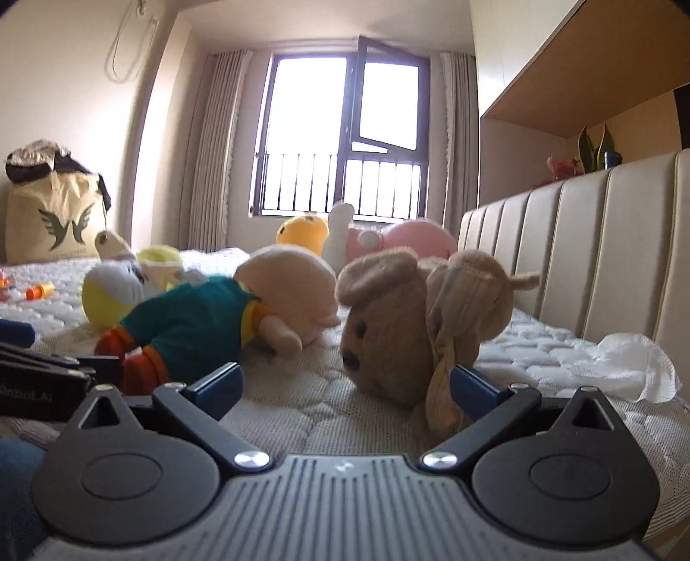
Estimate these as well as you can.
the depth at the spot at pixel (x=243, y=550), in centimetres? 3 centimetres from the camera.
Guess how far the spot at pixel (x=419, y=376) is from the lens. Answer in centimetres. Its depth is about 20 centimetres.
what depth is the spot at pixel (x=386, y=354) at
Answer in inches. 8 inches from the camera.
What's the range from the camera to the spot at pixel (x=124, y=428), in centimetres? Roughly 6 centimetres.
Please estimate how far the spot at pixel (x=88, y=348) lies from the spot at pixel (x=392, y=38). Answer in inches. Close to 113 inches.
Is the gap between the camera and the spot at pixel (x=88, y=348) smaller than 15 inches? yes
